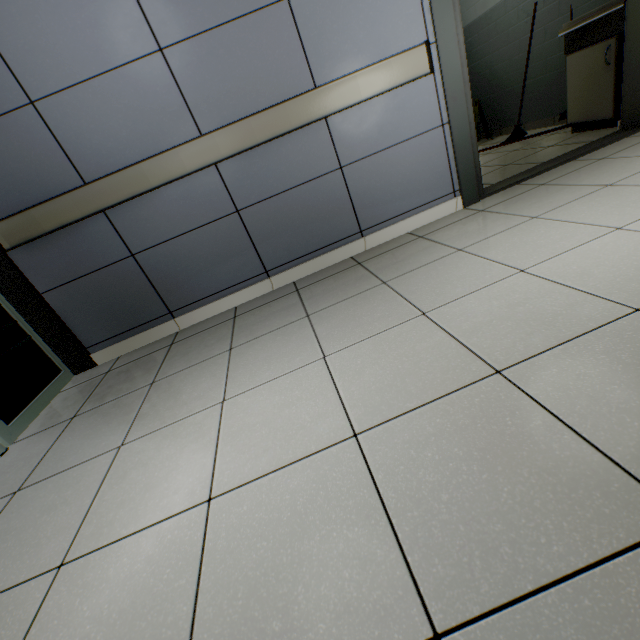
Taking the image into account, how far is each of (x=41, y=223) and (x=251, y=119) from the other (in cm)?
151

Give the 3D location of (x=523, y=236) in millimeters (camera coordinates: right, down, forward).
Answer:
(1135, -466, 1784)

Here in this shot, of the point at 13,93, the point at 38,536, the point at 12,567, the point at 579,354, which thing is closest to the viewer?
the point at 579,354

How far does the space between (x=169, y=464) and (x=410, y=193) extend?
2.38 metres

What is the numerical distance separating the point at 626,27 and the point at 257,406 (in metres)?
3.92

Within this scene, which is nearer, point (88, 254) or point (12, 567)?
point (12, 567)

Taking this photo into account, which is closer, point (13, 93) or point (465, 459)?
point (465, 459)

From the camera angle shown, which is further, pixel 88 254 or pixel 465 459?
pixel 88 254

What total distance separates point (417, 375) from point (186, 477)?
0.89m

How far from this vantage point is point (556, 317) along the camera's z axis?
114 centimetres

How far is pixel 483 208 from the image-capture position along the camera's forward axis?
7.97 ft

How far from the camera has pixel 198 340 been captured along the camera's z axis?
2.22m

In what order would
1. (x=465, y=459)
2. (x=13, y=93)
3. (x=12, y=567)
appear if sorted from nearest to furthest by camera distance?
(x=465, y=459)
(x=12, y=567)
(x=13, y=93)

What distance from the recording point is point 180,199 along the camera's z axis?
87.3 inches

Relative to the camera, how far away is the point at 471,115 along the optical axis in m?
2.35

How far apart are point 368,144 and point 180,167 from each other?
1.31 m

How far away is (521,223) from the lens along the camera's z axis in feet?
6.38

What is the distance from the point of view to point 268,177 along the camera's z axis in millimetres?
2268

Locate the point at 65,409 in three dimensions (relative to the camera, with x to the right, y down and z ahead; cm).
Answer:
(-161, 57, 203)

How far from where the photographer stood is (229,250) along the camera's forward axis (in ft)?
7.91

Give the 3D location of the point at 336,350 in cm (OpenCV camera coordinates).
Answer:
(8, 14, 148)

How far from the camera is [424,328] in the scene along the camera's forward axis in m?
1.38

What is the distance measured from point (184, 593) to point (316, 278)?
6.39ft
